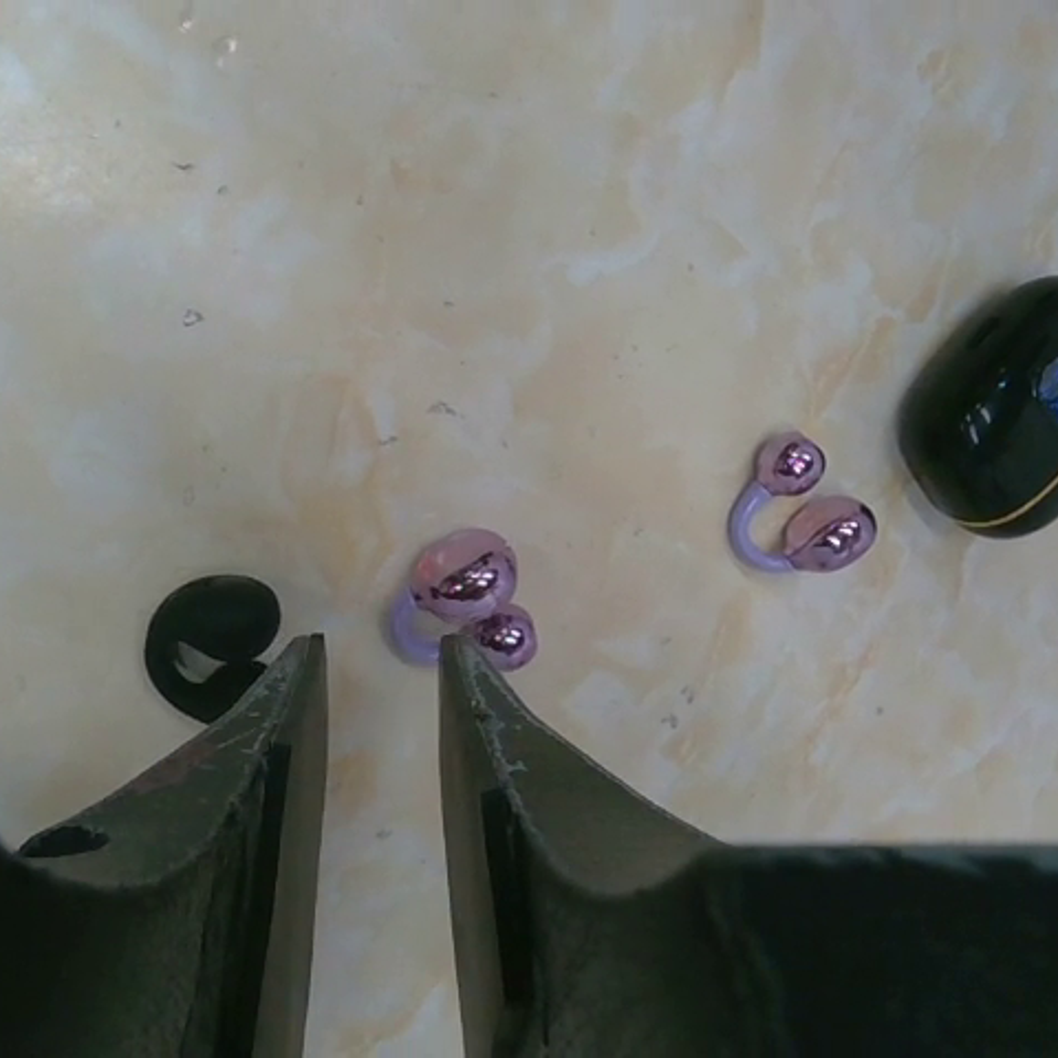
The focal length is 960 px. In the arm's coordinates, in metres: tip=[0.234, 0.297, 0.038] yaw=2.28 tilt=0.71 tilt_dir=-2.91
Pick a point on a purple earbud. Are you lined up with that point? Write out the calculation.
Purple earbud: at (463, 578)
Where the gripper would land if lowered vertically: (332, 615)
Offset right in the image ≈ 0.021 m
Offset up in the image ≈ 0.007 m
Image right, in the arm's axes = (cos(yaw), sin(yaw)) = (cos(2.28), sin(2.28)) = (-0.651, 0.759)
Image up, in the arm's axes = (-sin(yaw), cos(yaw)) = (-0.759, -0.651)
Move = offset right * image right + offset up * image up = 0.021 * (-0.651, 0.759) + 0.007 * (-0.759, -0.651) = (-0.019, 0.011) m
New position = tip + move = (0.234, 0.297) + (-0.019, 0.011) = (0.215, 0.308) m
Distance to move = sqrt((-0.019)^2 + 0.011^2) = 0.022 m
Lined up (within 0.02 m)? 0.022 >= 0.02, so no
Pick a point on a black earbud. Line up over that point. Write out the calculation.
Black earbud: at (217, 618)
Where the gripper would land if lowered vertically: (332, 615)
Offset right in the image ≈ -0.022 m
Offset up in the image ≈ 0.004 m
Image right, in the arm's axes = (cos(yaw), sin(yaw)) = (cos(2.28), sin(2.28)) = (-0.651, 0.759)
Image up, in the arm's axes = (-sin(yaw), cos(yaw)) = (-0.759, -0.651)
Move = offset right * image right + offset up * image up = -0.022 * (-0.651, 0.759) + 0.004 * (-0.759, -0.651) = (0.011, -0.019) m
New position = tip + move = (0.234, 0.297) + (0.011, -0.019) = (0.245, 0.278) m
Distance to move = sqrt(0.011^2 + (-0.019)^2) = 0.022 m
Lined up already (within 0.02 m)? 0.022 >= 0.02, so no
